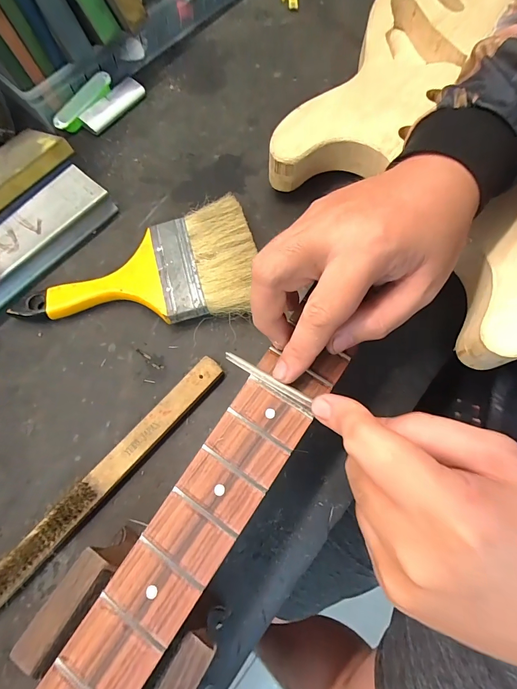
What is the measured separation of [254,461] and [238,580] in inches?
4.11

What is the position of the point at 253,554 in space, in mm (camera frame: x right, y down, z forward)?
(-3, 154, 241)

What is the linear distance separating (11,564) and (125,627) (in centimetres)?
11.5

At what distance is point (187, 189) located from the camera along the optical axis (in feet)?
1.133

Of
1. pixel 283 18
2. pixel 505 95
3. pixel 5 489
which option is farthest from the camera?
pixel 283 18

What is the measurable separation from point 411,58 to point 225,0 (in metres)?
0.261

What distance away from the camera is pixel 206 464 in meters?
0.199

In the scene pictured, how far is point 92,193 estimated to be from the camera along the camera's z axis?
31.3 cm

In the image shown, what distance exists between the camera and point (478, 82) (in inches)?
9.04

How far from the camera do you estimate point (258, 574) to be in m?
0.237

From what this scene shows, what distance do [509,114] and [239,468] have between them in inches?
10.85

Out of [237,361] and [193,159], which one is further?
[193,159]

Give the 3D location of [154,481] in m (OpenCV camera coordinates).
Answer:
(-0.082, 0.108, 0.259)

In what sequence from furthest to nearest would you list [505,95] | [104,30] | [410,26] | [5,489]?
[410,26]
[104,30]
[5,489]
[505,95]

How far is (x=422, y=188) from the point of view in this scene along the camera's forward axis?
192 millimetres

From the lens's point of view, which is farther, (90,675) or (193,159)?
(193,159)

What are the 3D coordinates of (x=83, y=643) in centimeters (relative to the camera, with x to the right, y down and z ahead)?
(-9.1, 15.7, 17.2)

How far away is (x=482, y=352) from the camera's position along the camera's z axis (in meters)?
0.238

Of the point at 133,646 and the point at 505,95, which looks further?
the point at 505,95

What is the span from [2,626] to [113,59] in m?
0.541

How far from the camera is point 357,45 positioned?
41.2cm

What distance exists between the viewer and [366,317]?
0.197 m

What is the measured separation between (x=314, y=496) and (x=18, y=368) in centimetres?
27.5
